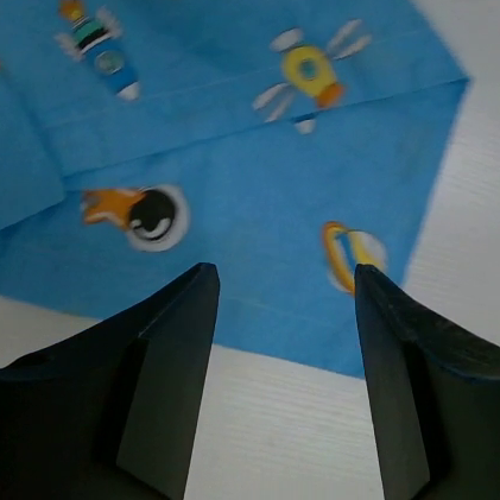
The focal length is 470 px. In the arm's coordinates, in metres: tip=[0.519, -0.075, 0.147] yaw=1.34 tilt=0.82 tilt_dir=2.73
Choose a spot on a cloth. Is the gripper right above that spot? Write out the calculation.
Cloth: at (172, 19)
Where the gripper would land: (252, 233)
Offset right in the image ≈ -0.041 m
Offset up in the image ≈ 0.113 m
Image right, in the arm's axes = (cos(yaw), sin(yaw)) = (cos(1.34), sin(1.34)) = (0.229, 0.973)
Image up, in the arm's axes = (-sin(yaw), cos(yaw)) = (-0.973, 0.229)
Move = offset right × image right + offset up × image up = -0.041 × (0.229, 0.973) + 0.113 × (-0.973, 0.229) = (-0.119, -0.014) m
Target = tip + move = (0.519, -0.075) + (-0.119, -0.014) = (0.400, -0.089) m
Length of the move = √((-0.119)² + (-0.014)²) = 0.120 m
Lined up (within 0.02 m)? 0.120 ≥ 0.02, so no
